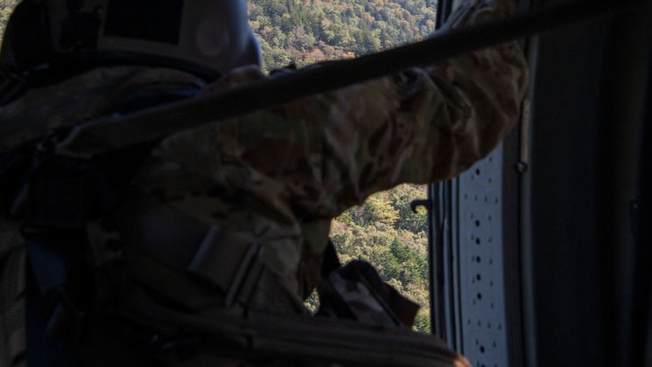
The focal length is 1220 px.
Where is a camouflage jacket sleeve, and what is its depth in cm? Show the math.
Pixel: (387, 123)
Edges: (235, 165), (525, 71)
Apparent span = √((525 − 235)² + (165 − 71)²) = 305 px
True span ≈ 31.5 cm
Depth = focal length × true span ÷ apparent span = 1220 × 31.5 ÷ 305 = 126.0 cm
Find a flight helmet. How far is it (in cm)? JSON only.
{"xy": [129, 6], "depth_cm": 131.2}
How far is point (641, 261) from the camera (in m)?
0.873
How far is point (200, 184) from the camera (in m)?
1.173
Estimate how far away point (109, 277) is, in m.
1.145
